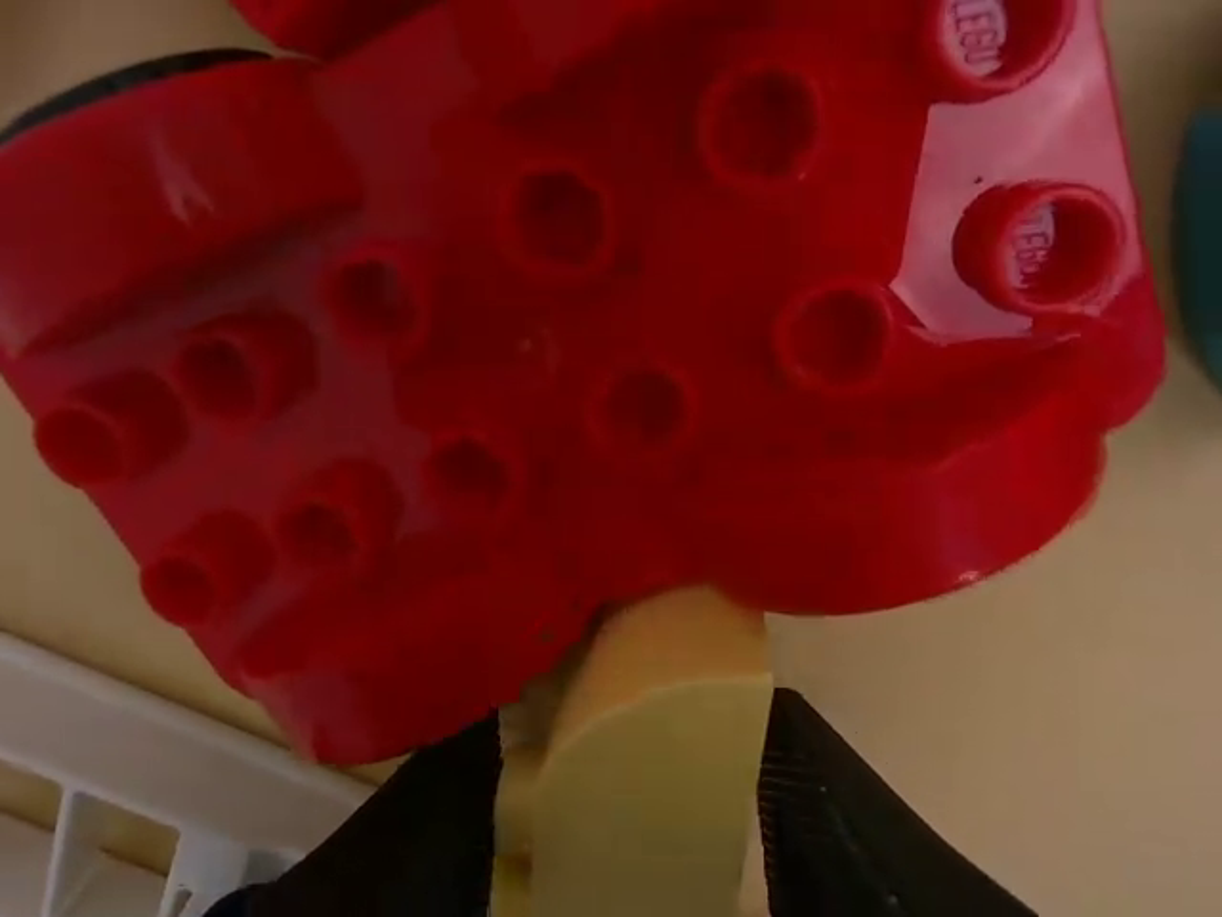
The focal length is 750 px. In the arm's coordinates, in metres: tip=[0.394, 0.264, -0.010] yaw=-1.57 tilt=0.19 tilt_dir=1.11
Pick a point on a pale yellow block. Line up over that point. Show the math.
Pale yellow block: at (648, 812)
Spot straight below the gripper: (631, 736)
Gap right in the picture ≈ 0.006 m
Gap up in the picture ≈ 0.012 m, ignoring height (the point only appears below the landing spot because of the viewpoint)
Picture right, in the arm's axes = (cos(yaw), sin(yaw)) = (cos(-1.57), sin(-1.57)) = (0.001, -1.000)
Picture up, in the arm's axes = (-sin(yaw), cos(yaw)) = (1.000, 0.001)
Move = gap right · picture right + gap up · picture up = 0.006 · (0.001, -1.000) + 0.012 · (1.000, 0.001) = (0.012, -0.006) m
Target = tip + move = (0.394, 0.264) + (0.012, -0.006) = (0.406, 0.258) m
Distance to move = √(0.012² + (-0.006)²) = 0.013 m
Lined up to begin with (within 0.02 m)? 0.013 < 0.02, so yes
